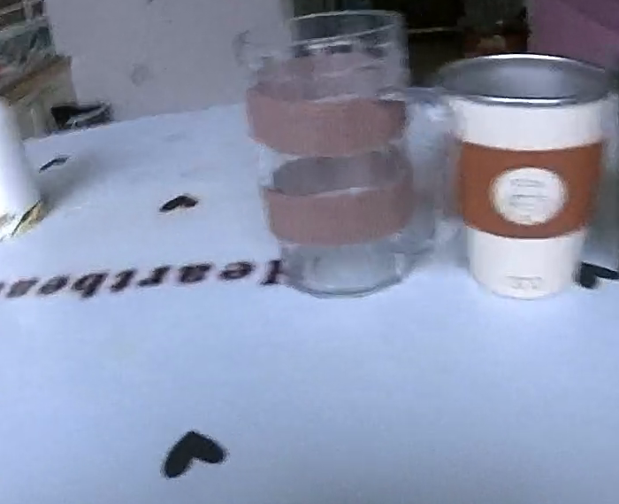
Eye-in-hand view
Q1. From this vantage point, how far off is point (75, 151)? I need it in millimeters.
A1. Somewhere near 605mm.

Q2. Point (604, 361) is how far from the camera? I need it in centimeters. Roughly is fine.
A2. It's about 25cm away.

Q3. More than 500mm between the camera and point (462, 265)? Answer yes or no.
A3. No

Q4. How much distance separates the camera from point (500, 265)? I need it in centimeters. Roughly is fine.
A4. Roughly 29cm from the viewpoint.

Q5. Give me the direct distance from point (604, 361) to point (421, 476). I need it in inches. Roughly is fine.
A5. Looks like 4in.

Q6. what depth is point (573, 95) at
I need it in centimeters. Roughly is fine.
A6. That's 24cm.

